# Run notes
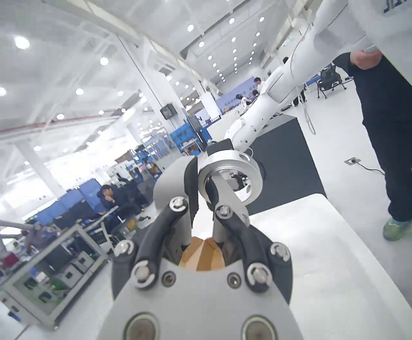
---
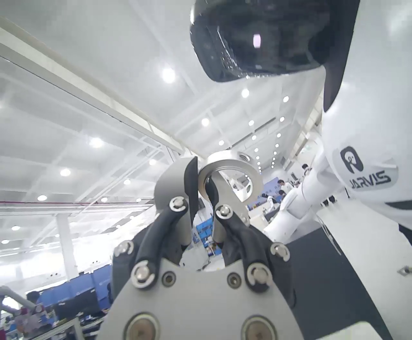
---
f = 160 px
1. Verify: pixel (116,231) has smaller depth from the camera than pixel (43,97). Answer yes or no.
No.
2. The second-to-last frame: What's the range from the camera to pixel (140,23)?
Roughly 14.0 feet.
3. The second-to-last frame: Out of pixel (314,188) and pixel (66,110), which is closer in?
Pixel (314,188).
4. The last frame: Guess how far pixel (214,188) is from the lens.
Roughly 0.4 feet.
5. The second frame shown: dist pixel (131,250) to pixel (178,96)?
Roughly 17.3 feet.
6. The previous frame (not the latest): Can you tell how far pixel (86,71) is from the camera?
Roughly 15.1 feet.
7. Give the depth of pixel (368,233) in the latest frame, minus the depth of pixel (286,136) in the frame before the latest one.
3.8 feet.
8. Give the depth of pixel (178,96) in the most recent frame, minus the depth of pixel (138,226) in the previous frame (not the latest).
3.8 feet.
